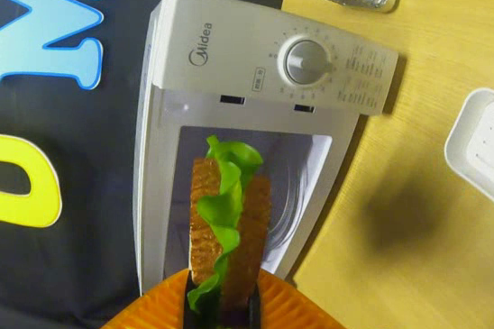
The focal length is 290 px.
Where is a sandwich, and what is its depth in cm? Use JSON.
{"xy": [230, 206], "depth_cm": 11.0}
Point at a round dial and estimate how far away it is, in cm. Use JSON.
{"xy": [306, 58], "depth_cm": 20.5}
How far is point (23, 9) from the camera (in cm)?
41.8
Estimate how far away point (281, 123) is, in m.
0.27
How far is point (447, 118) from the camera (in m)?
0.20
